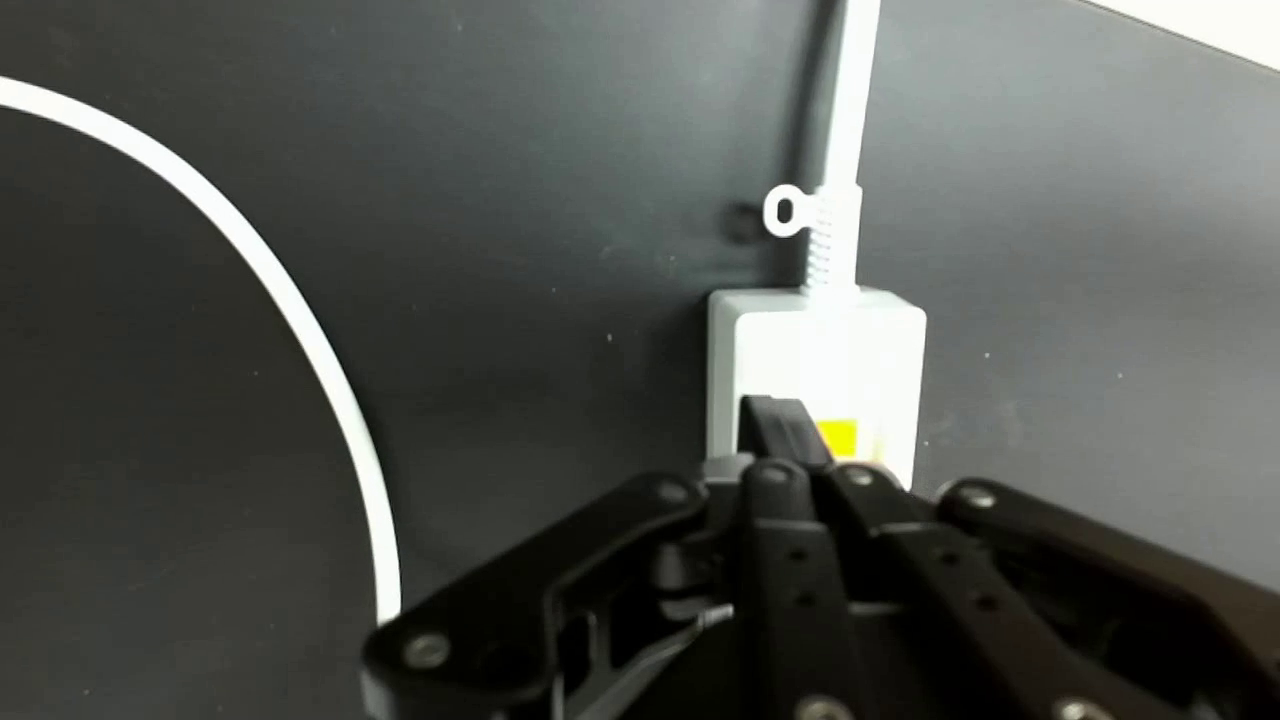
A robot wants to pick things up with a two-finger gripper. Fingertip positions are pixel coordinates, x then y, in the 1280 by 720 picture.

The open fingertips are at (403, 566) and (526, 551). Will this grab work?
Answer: No

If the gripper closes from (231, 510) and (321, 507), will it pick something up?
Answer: No

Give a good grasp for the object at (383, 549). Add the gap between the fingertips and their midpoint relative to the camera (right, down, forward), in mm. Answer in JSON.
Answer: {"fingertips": [[336, 514], [428, 498]], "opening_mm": 28, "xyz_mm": [-81, 44, 227]}

